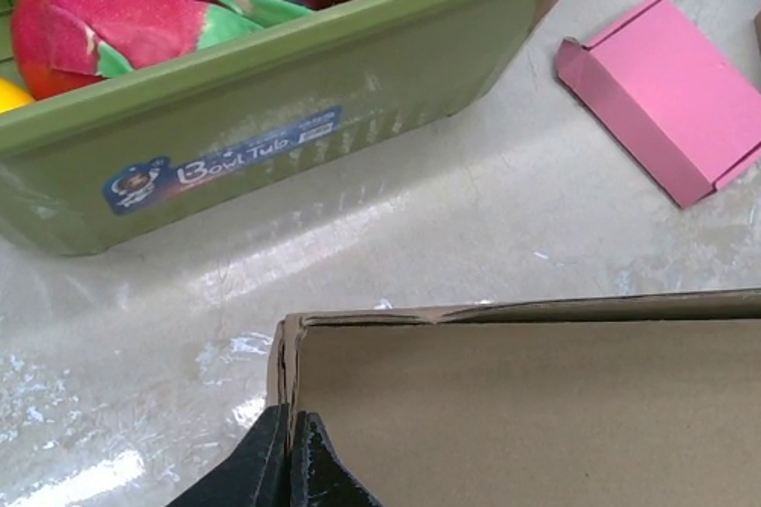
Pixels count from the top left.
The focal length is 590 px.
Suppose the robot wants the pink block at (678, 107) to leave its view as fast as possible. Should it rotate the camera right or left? left
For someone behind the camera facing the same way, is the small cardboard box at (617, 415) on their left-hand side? no
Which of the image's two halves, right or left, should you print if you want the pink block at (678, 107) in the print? right
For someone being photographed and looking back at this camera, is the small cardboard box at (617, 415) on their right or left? left
